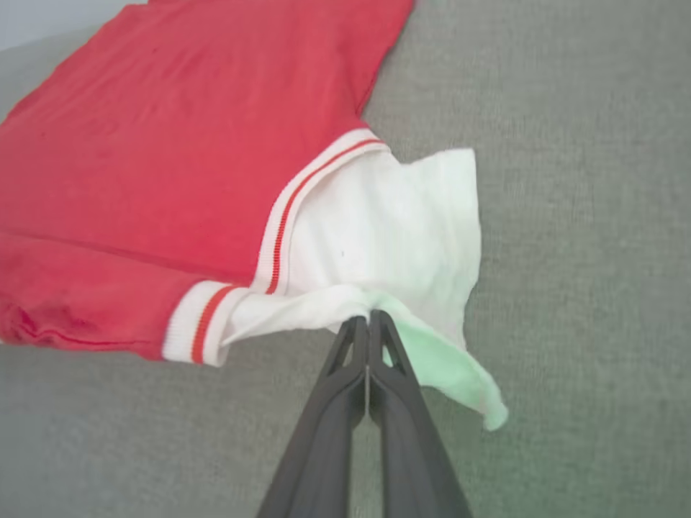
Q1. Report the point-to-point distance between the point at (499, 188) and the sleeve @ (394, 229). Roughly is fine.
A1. approximately 64 mm

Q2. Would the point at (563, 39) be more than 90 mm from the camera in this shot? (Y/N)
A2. Y

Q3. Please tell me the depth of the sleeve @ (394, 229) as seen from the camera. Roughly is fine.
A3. approximately 159 mm

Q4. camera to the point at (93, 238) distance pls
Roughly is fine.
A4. approximately 211 mm

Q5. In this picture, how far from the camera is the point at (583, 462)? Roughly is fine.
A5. approximately 128 mm

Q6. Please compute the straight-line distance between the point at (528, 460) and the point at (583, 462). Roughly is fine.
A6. approximately 20 mm

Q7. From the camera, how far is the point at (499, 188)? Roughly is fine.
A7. approximately 178 mm

